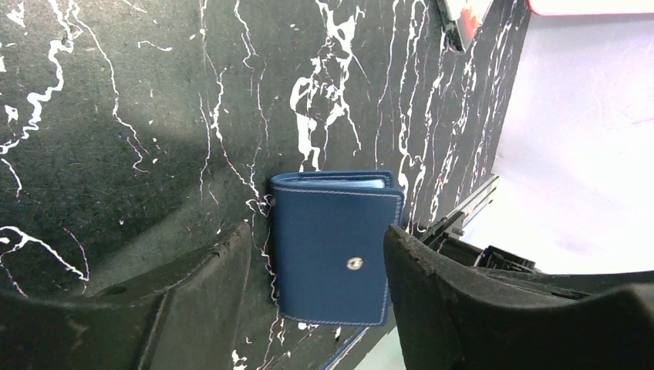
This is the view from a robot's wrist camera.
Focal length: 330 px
The estimated depth of point x=371, y=99 from the camera is 26 cm.
Point x=425, y=70 lies at roughly 31 cm from the camera.
The Euclidean distance from point x=371, y=99 to point x=332, y=333 measures 23 cm.
The camera depth at the card holder near x=335, y=247 is 21 cm.
In this photo, of point x=584, y=135 and point x=201, y=42, the one closer to the camera is point x=201, y=42.
